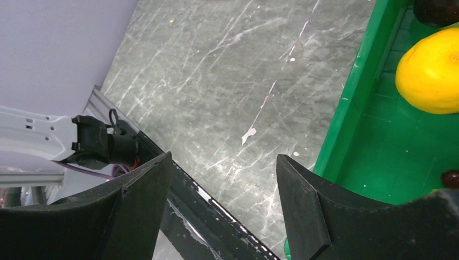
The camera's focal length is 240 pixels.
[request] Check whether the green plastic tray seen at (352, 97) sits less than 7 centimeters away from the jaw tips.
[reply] No.
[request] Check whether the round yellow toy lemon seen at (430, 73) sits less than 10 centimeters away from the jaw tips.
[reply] No.
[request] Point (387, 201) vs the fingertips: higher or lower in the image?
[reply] Lower.
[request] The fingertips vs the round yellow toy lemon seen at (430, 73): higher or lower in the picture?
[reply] Lower.
